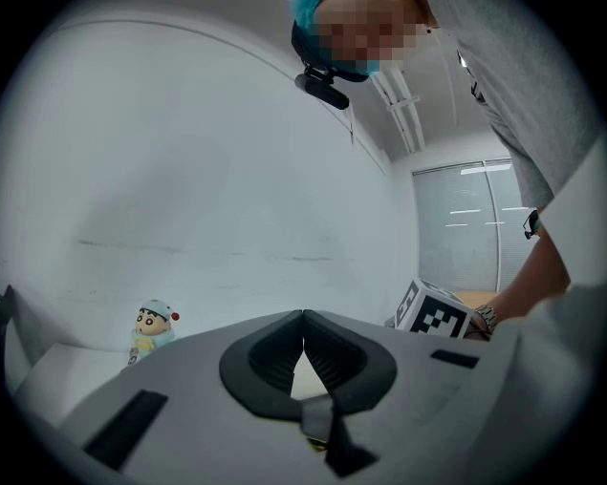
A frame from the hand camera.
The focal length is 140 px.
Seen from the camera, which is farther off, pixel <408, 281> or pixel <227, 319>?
pixel <408, 281>
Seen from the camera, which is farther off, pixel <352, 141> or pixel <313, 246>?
pixel <352, 141>
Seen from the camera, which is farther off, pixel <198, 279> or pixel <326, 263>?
pixel <326, 263>
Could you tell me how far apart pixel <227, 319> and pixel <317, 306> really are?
approximately 44 cm
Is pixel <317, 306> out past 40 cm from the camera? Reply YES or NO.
YES
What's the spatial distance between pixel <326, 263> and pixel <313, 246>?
approximately 13 cm
